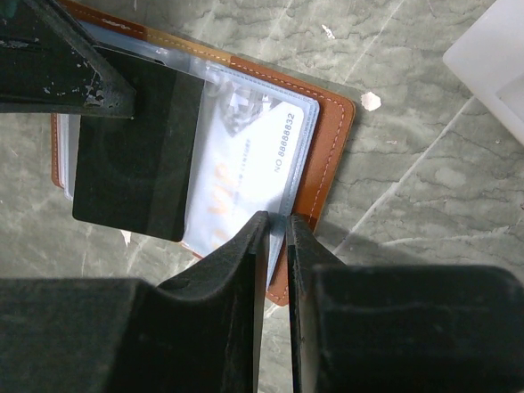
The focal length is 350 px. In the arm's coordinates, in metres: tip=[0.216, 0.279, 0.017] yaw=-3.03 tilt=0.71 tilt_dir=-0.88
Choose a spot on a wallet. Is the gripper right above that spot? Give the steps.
Wallet: pixel (326, 152)
Going straight down, the gripper lands at: (292, 209)
Gap right in the picture ≈ 0.016 m
Gap up in the picture ≈ 0.029 m
Picture right, in the arm's axes = (cos(yaw), sin(yaw)) = (cos(-3.03), sin(-3.03)) = (-0.994, -0.111)
Picture up, in the arm's axes = (-sin(yaw), cos(yaw)) = (0.111, -0.994)
Move = gap right × picture right + gap up × picture up = 0.016 × (-0.994, -0.111) + 0.029 × (0.111, -0.994) = (-0.013, -0.031) m
Goal = tip + move = (0.216, 0.279) + (-0.013, -0.031) = (0.203, 0.248) m
Length of the move = √((-0.013)² + (-0.031)²) = 0.034 m
Lined up (within 0.02 m)? 0.034 ≥ 0.02, so no
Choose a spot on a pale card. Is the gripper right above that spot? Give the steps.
Pale card: pixel (258, 157)
Going straight down, the gripper lands at: (292, 209)
Gap right in the picture ≈ -0.011 m
Gap up in the picture ≈ 0.024 m
Picture right, in the arm's axes = (cos(yaw), sin(yaw)) = (cos(-3.03), sin(-3.03)) = (-0.994, -0.111)
Picture up, in the arm's axes = (-sin(yaw), cos(yaw)) = (0.111, -0.994)
Move = gap right × picture right + gap up × picture up = -0.011 × (-0.994, -0.111) + 0.024 × (0.111, -0.994) = (0.014, -0.023) m
Goal = tip + move = (0.216, 0.279) + (0.014, -0.023) = (0.230, 0.256) m
Length of the move = √(0.014² + (-0.023)²) = 0.027 m
Lined up (within 0.02 m)? 0.027 ≥ 0.02, so no
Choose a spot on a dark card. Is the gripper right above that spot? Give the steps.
Dark card: pixel (135, 157)
Going straight down, the gripper lands at: (292, 209)
Gap right in the picture ≈ -0.071 m
Gap up in the picture ≈ 0.021 m
Picture right, in the arm's axes = (cos(yaw), sin(yaw)) = (cos(-3.03), sin(-3.03)) = (-0.994, -0.111)
Picture up, in the arm's axes = (-sin(yaw), cos(yaw)) = (0.111, -0.994)
Move = gap right × picture right + gap up × picture up = -0.071 × (-0.994, -0.111) + 0.021 × (0.111, -0.994) = (0.073, -0.013) m
Goal = tip + move = (0.216, 0.279) + (0.073, -0.013) = (0.289, 0.266) m
Length of the move = √(0.073² + (-0.013)²) = 0.074 m
Lined up (within 0.02 m)? 0.074 ≥ 0.02, so no
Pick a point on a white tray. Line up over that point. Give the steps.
White tray: pixel (509, 63)
Going straight down, the gripper lands at: (292, 209)
Gap right in the picture ≈ 0.070 m
Gap up in the picture ≈ 0.063 m
Picture right, in the arm's axes = (cos(yaw), sin(yaw)) = (cos(-3.03), sin(-3.03)) = (-0.994, -0.111)
Picture up, in the arm's axes = (-sin(yaw), cos(yaw)) = (0.111, -0.994)
Move = gap right × picture right + gap up × picture up = 0.070 × (-0.994, -0.111) + 0.063 × (0.111, -0.994) = (-0.063, -0.070) m
Goal = tip + move = (0.216, 0.279) + (-0.063, -0.070) = (0.153, 0.209) m
Length of the move = √((-0.063)² + (-0.070)²) = 0.094 m
Lined up already (within 0.02 m)? 0.094 ≥ 0.02, so no
